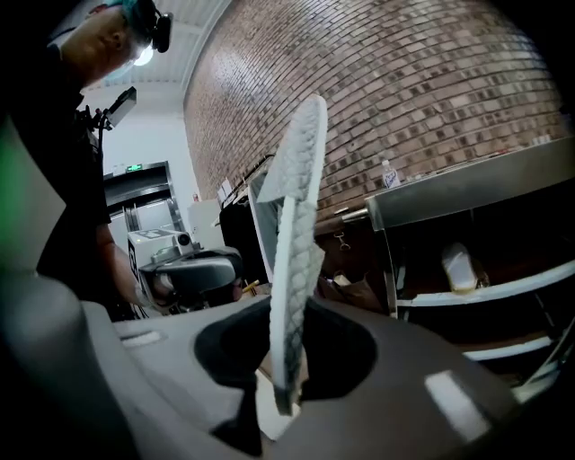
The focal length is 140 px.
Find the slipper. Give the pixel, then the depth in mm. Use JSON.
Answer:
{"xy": [296, 225], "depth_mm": 88}

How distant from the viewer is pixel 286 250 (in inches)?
3.21

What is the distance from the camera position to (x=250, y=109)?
1.008m

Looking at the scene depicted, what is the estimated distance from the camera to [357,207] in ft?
2.341

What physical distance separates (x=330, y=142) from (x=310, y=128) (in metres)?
0.775

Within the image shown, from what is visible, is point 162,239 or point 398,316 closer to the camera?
point 162,239

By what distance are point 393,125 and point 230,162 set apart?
1600 millimetres

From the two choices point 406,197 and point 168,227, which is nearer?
point 406,197

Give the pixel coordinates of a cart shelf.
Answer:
(511, 289)

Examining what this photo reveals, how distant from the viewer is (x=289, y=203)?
3.62 inches

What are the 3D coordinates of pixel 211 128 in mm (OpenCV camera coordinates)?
(-1138, -1490, 1564)

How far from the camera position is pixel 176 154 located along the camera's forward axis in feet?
7.495

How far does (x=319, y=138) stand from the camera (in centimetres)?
9.8

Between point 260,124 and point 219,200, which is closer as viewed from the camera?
point 260,124

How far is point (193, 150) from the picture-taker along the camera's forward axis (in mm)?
2272

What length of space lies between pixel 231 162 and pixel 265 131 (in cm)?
67.1

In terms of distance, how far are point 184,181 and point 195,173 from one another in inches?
11.49

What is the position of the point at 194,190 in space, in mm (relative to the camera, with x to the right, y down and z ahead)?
(-2017, -818, 2504)

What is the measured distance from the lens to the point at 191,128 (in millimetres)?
2113
